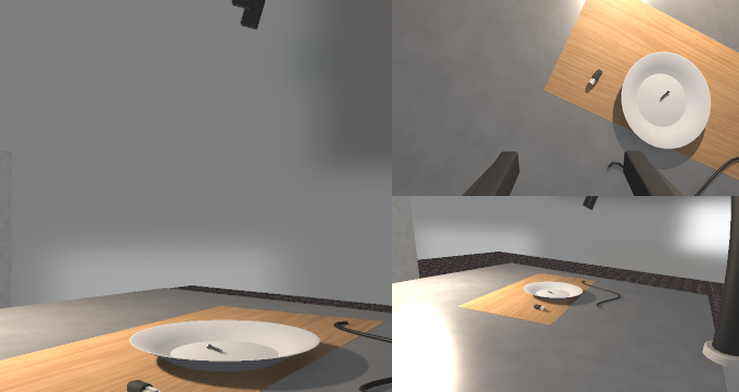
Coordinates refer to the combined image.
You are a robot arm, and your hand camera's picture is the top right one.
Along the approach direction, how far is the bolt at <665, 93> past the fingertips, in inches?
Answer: That'd be 13.7 inches.
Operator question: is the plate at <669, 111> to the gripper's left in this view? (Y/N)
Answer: N
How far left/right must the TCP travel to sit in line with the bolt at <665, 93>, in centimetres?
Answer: Something like 23.6 centimetres right.
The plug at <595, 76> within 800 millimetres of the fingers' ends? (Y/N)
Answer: Y
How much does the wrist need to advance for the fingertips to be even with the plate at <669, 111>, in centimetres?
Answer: The plate at <669, 111> is 34.1 centimetres ahead.
